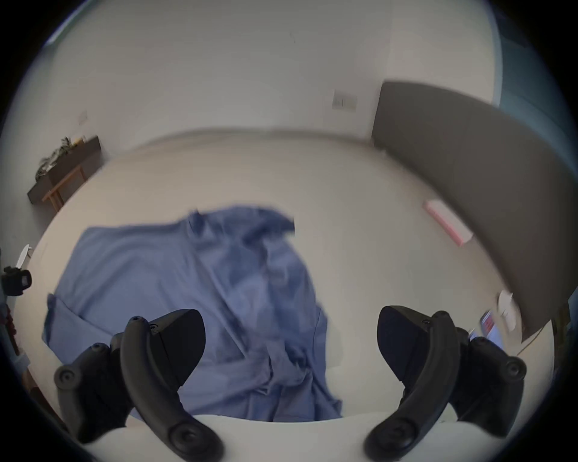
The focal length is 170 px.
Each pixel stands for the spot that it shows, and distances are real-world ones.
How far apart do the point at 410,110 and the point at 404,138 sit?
175 millimetres

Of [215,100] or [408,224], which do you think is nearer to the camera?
[408,224]

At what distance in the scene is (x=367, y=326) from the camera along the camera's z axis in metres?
0.21

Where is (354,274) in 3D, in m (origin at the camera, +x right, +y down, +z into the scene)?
(0.114, 0.076, 0.279)

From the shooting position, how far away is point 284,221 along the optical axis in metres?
0.32

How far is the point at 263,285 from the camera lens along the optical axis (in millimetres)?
229

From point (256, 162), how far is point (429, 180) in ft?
2.61

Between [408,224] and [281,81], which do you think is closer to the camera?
[408,224]

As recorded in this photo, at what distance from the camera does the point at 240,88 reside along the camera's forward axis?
2.606ft

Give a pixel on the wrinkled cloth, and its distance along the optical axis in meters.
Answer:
(193, 281), 0.235 meters

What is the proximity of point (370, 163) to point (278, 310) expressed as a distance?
0.77 meters

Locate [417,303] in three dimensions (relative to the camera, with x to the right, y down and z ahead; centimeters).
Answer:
(23.4, 13.0, 23.7)

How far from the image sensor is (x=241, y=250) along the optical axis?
10.29 inches

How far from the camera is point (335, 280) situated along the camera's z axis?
26.9 cm

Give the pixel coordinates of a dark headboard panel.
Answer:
(469, 176)

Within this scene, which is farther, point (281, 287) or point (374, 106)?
point (374, 106)

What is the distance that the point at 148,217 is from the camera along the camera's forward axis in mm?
336

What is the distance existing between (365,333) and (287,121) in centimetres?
119.2

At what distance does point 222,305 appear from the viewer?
0.21 m
